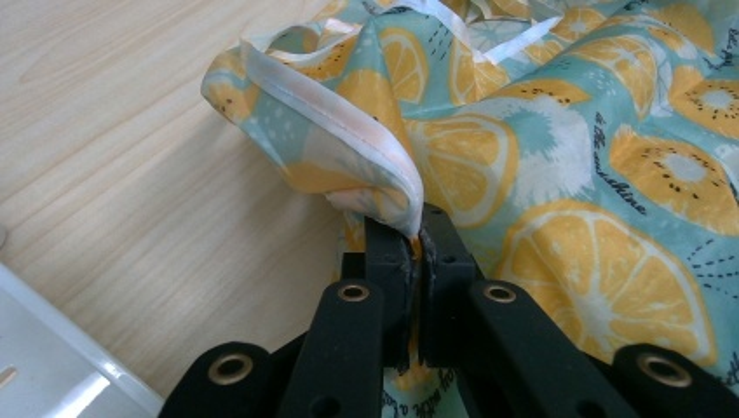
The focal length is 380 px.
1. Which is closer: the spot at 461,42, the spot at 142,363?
the spot at 142,363
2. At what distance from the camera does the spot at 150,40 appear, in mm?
205 mm
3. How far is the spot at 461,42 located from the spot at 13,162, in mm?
203 mm
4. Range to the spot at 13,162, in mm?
164 mm
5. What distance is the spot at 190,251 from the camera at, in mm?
160 mm
